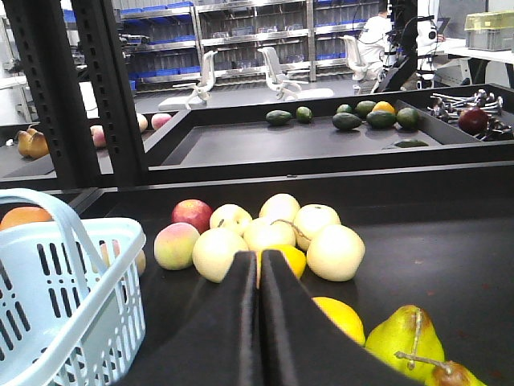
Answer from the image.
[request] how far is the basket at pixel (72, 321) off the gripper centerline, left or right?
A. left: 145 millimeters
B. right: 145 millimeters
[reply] A. left: 145 millimeters
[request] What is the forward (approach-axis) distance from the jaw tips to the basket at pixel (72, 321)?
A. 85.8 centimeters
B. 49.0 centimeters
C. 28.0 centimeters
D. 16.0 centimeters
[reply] D. 16.0 centimeters
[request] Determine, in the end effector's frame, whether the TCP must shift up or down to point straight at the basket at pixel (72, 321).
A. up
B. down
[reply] B. down
